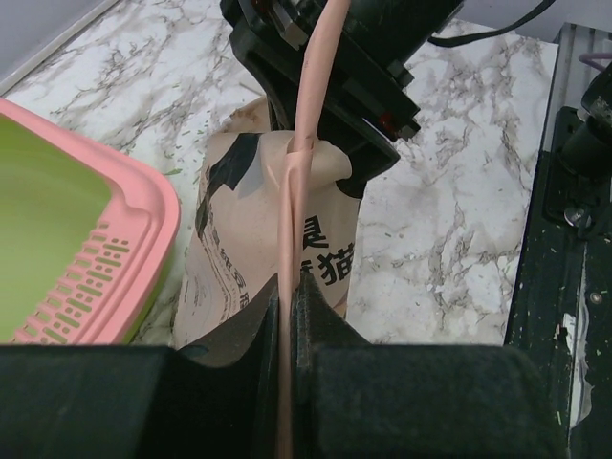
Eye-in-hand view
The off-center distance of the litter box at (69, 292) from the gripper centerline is 7.2 in to the left.
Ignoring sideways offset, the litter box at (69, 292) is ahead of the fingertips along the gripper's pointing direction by 2.9 in.
